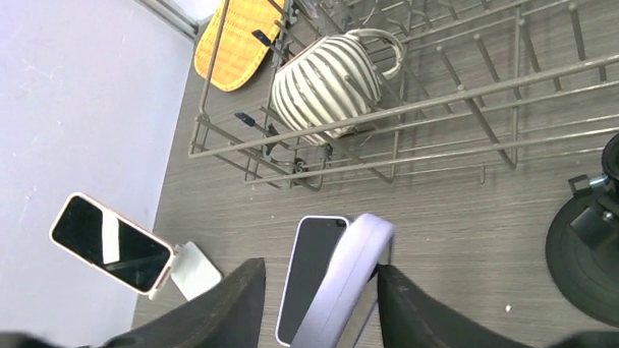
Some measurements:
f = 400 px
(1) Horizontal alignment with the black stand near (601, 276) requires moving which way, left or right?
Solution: right
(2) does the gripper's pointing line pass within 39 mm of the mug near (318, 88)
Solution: no
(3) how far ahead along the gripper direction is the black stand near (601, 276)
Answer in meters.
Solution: 0.072 m
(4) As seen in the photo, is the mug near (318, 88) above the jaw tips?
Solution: yes
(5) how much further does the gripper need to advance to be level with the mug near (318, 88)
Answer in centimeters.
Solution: 22.6 cm
